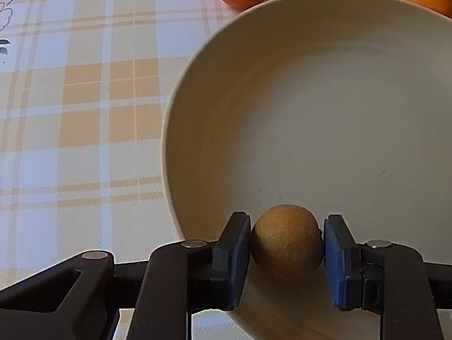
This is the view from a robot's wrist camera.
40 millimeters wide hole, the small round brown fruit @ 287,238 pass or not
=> yes
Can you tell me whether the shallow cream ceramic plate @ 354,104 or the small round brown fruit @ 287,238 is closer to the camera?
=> the small round brown fruit
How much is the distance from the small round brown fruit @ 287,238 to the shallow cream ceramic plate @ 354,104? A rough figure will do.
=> roughly 4 inches
